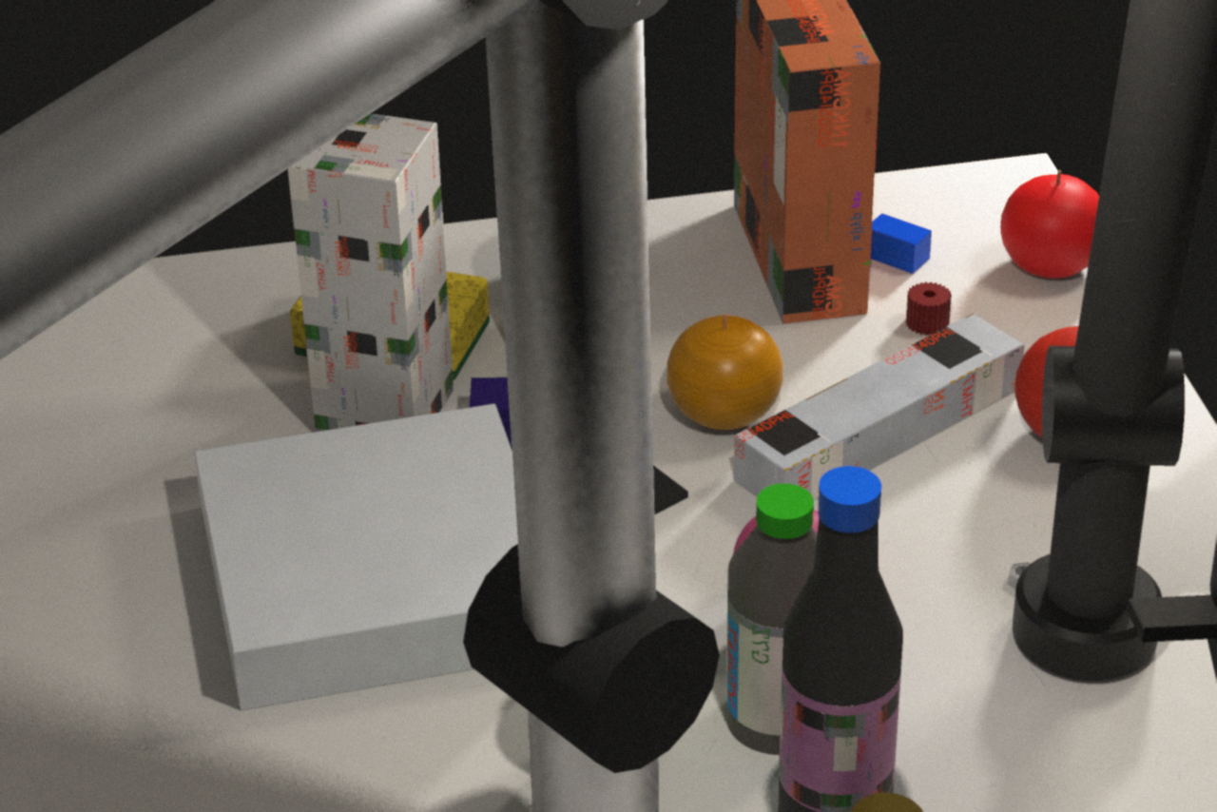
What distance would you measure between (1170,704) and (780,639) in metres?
0.240

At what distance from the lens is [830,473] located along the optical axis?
4.176 feet

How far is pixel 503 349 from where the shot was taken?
175.9 cm

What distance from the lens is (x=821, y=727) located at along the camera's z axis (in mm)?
1322

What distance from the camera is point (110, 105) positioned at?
89.6 centimetres

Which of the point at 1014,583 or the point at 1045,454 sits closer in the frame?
the point at 1045,454

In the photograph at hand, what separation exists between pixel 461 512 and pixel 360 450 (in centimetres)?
8.9

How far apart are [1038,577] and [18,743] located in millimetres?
581

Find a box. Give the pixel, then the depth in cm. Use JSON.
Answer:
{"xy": [881, 408], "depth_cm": 164.0}

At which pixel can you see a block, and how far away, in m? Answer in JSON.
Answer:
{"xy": [899, 243], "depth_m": 1.815}

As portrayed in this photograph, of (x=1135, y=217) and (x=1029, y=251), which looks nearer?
(x=1135, y=217)

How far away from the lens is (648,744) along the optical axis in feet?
4.035

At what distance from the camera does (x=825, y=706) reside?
1.312m

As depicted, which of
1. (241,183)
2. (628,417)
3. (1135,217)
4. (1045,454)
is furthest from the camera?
(1045,454)

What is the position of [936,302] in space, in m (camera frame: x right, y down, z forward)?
(0.218, -0.068, 1.752)

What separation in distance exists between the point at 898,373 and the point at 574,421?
58.3 centimetres

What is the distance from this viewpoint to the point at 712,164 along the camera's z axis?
12.169ft

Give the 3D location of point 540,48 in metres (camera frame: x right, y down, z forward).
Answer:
(-0.026, -0.137, 1.014)

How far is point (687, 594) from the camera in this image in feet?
5.105
